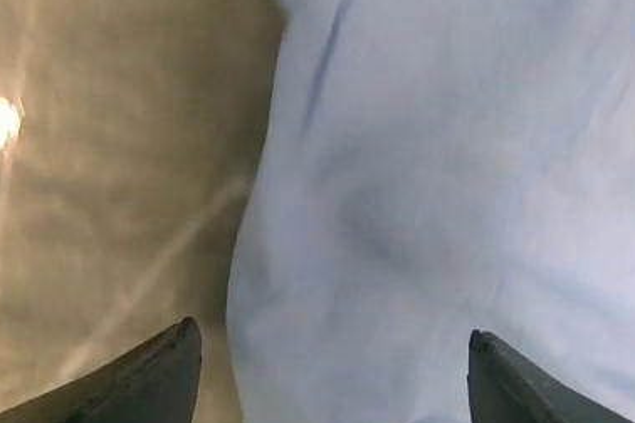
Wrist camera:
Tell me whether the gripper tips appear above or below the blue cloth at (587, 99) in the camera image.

Below

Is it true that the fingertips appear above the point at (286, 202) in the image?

No

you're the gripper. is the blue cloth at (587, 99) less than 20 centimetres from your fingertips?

Yes

